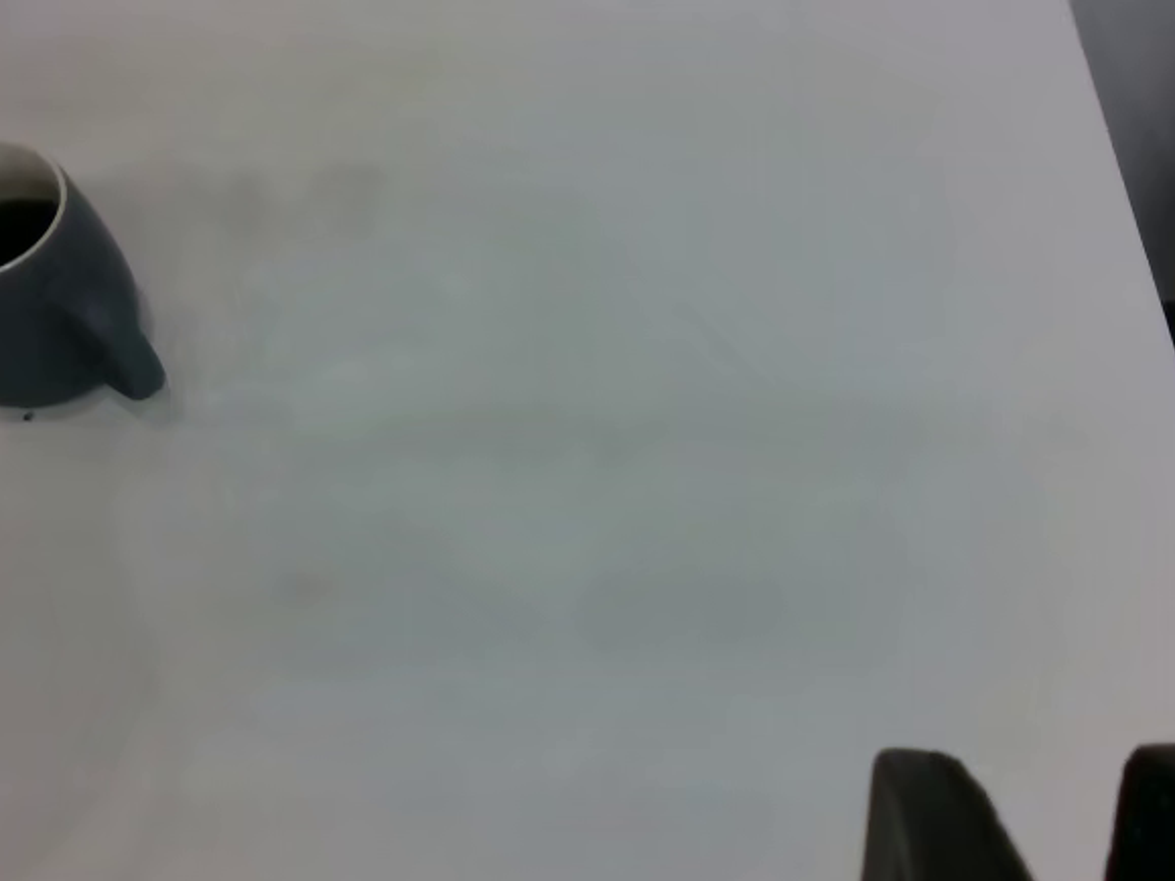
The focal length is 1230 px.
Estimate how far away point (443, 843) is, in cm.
46.4
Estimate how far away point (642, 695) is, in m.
0.494
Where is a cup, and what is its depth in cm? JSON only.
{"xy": [21, 293], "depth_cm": 49.7}
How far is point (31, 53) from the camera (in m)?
0.667
